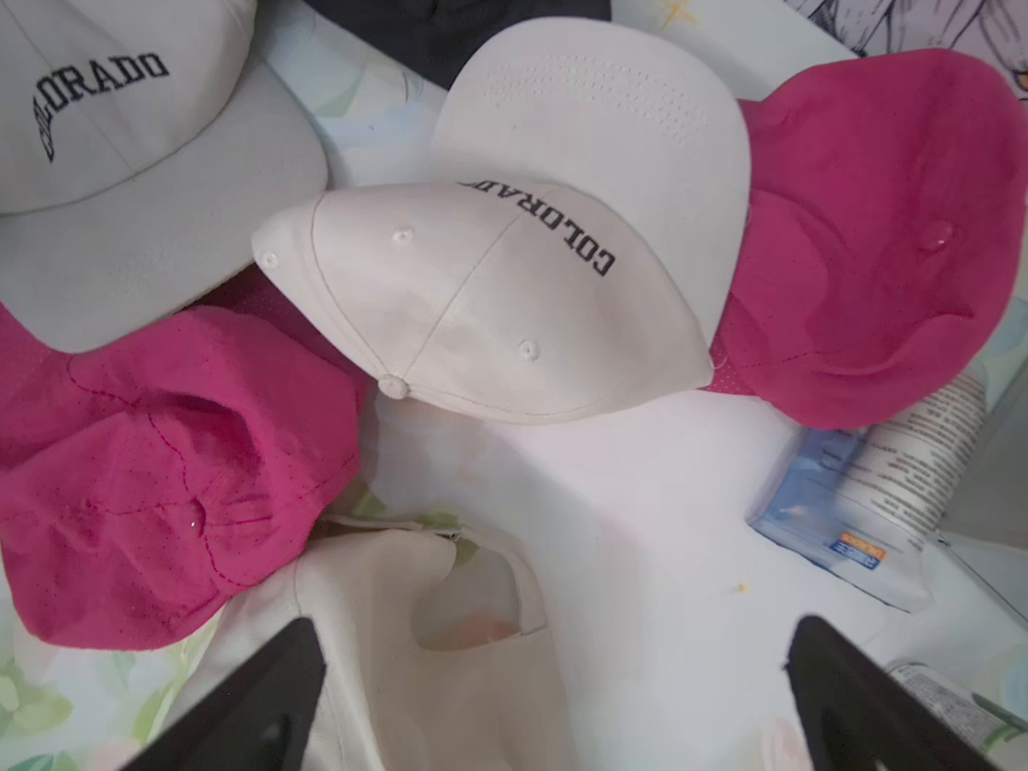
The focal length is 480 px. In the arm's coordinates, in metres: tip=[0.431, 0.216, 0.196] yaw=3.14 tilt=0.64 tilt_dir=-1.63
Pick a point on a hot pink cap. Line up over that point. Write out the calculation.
Hot pink cap: pixel (878, 260)
Where the gripper would land: (544, 515)
Offset right in the image ≈ 0.163 m
Offset up in the image ≈ 0.120 m
Image right, in the arm's axes = (cos(yaw), sin(yaw)) = (cos(3.14), sin(3.14)) = (-1.000, 0.002)
Image up, in the arm's axes = (-sin(yaw), cos(yaw)) = (-0.002, -1.000)
Move = offset right × image right + offset up × image up = 0.163 × (-1.000, 0.002) + 0.120 × (-0.002, -1.000) = (-0.163, -0.120) m
New position = tip + move = (0.431, 0.216) + (-0.163, -0.120) = (0.268, 0.096) m
Length of the move = √((-0.163)² + (-0.120)²) = 0.202 m
Lined up before the move (within 0.02 m)? 0.202 ≥ 0.02, so no
